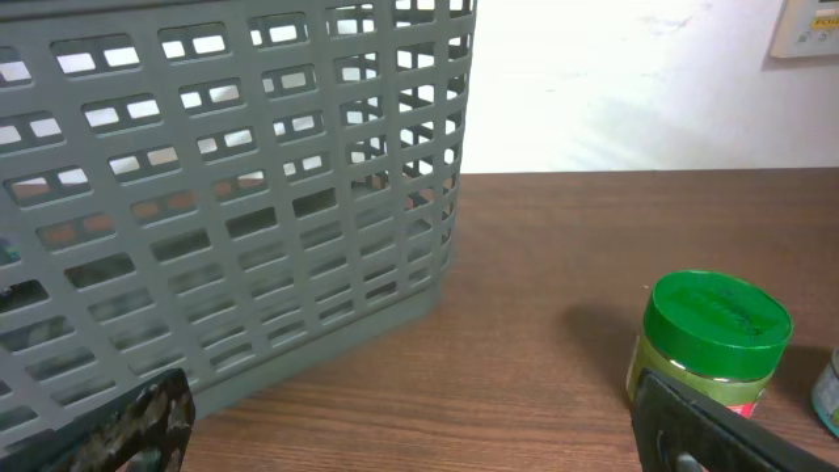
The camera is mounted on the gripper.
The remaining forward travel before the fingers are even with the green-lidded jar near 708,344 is 10.2cm.
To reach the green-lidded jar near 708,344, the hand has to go right.
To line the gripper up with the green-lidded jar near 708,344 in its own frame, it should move 14.9cm right and 6.9cm down.
